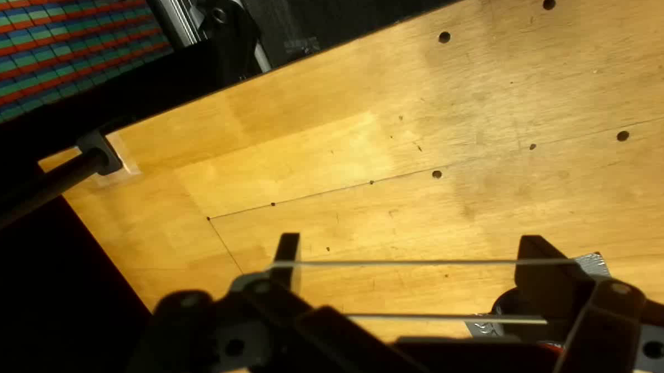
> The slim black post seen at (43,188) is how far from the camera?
Roughly 43.8 cm.
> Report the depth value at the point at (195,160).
Estimated at 49.3 cm.
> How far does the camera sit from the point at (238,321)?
Approximately 11.0 cm.
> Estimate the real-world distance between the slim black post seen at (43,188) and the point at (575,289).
approx 49.6 cm
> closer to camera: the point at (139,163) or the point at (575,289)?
Looks like the point at (575,289).
